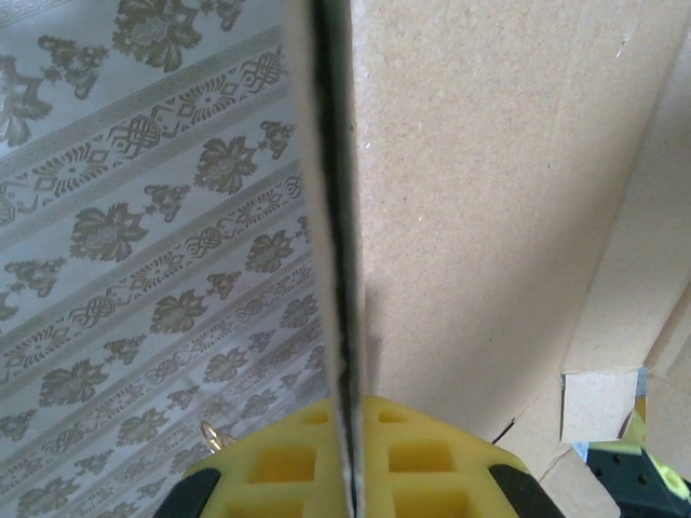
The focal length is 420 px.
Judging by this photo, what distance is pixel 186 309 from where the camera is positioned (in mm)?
518

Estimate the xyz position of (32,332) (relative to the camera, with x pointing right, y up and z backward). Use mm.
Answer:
(-315, -74, -416)

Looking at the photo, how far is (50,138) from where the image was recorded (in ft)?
1.11

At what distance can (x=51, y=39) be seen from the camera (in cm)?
30.7

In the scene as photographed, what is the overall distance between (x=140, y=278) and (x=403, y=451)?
453 mm

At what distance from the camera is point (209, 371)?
605 millimetres

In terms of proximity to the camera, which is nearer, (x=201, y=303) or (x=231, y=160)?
(x=231, y=160)

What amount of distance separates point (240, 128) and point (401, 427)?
1.353 ft

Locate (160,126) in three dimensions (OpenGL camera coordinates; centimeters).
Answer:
(-17.4, 12.2, -38.6)

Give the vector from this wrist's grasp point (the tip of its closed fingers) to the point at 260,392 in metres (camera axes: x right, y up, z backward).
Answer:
(-0.149, -0.190, -0.616)

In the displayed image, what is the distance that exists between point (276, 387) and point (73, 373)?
1.089 feet

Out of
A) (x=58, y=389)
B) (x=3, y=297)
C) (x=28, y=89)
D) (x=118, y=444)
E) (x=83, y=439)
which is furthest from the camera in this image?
(x=118, y=444)

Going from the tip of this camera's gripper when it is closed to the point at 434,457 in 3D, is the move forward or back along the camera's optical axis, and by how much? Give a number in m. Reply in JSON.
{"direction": "back", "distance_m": 0.021}

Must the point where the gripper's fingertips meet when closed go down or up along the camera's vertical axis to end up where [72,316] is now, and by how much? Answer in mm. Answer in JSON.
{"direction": "down", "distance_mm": 25}

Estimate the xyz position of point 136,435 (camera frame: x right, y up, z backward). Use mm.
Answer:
(-295, -246, -581)

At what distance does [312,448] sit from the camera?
7.3 cm

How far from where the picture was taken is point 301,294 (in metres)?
0.64

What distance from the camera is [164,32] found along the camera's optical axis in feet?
1.14

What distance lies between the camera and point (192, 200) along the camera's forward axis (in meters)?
0.45

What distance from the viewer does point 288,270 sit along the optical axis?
591mm

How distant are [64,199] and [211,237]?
0.496 feet

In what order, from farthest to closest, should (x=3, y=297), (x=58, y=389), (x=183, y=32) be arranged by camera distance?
(x=58, y=389) > (x=3, y=297) > (x=183, y=32)

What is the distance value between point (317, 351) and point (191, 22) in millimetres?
541

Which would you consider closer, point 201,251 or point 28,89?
point 28,89

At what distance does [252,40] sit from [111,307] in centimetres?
31.3

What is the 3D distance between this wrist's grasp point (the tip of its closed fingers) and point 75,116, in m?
0.37

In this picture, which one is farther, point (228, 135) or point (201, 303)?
point (201, 303)
